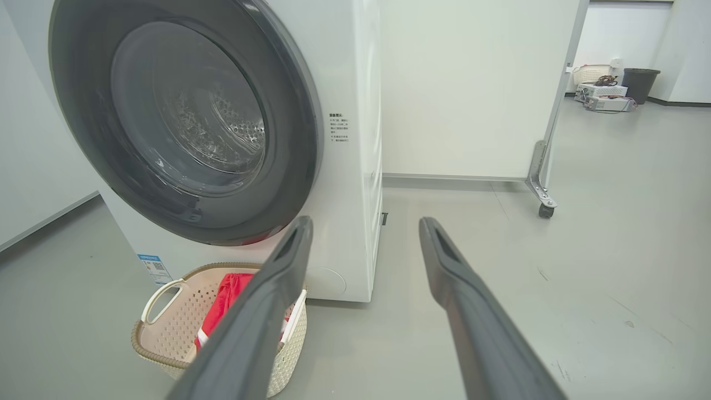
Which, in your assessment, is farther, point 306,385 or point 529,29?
point 529,29

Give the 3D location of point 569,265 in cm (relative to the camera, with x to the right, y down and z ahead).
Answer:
(60.7, 12.3, 74.8)

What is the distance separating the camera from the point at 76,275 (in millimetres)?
831

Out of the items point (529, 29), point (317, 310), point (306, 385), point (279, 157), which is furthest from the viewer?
point (529, 29)

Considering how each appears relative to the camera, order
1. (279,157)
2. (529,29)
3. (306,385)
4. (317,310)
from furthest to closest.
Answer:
(529,29)
(317,310)
(306,385)
(279,157)

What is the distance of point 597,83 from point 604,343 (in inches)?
118.37

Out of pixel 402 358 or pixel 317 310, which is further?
pixel 317 310

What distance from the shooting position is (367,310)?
2.200 ft

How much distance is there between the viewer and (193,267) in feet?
2.193

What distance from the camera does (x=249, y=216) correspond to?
50.1 centimetres

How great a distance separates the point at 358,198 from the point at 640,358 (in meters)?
0.656

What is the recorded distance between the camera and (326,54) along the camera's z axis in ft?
1.254

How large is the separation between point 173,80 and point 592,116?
2781 mm

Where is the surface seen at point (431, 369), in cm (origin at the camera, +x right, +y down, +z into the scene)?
(15.5, 29.7, 53.9)

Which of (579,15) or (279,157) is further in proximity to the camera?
(579,15)

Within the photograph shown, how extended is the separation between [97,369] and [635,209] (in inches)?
65.80

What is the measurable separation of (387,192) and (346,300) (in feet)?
2.091

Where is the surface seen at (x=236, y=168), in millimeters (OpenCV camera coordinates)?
(-230, -104, 532)

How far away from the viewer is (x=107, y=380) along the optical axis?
546mm

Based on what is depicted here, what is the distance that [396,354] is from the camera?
57.2 cm

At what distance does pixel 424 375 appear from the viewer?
0.531 m

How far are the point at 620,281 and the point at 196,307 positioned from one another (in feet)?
3.461

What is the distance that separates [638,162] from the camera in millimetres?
1287
